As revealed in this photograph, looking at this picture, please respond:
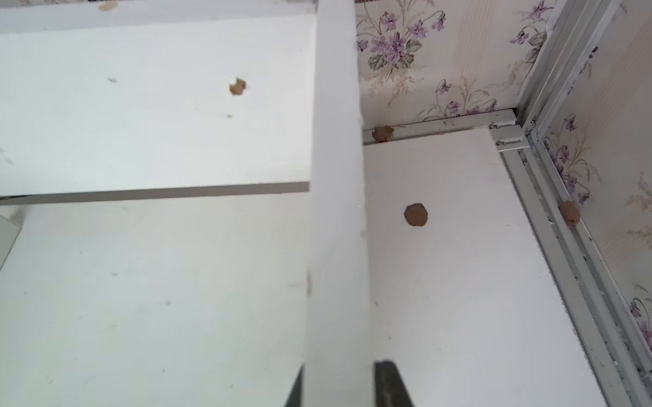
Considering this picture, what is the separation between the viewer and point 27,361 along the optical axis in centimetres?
17.7

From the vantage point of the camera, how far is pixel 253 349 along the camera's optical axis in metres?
0.166

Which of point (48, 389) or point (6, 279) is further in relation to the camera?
point (6, 279)

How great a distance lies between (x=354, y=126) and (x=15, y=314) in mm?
196

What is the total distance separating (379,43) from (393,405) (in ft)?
1.441

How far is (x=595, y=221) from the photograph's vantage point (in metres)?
0.472

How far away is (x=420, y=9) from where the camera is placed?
407 mm

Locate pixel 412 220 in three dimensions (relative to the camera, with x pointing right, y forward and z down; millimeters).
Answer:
(110, 461, 19)

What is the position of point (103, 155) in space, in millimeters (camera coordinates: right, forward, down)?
(-94, 158, -20)

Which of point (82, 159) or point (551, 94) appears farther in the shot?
point (551, 94)

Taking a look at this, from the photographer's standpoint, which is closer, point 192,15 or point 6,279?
point 192,15

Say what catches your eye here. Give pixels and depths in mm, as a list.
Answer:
- brown crumb (415, 213): 465 mm

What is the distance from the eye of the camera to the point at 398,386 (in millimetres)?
68

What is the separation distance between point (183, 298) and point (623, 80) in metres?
0.486

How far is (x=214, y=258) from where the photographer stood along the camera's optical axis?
18.5 centimetres

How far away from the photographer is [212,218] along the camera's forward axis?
193 mm

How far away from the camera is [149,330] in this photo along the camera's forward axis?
0.175m

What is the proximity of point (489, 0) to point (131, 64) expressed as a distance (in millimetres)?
421
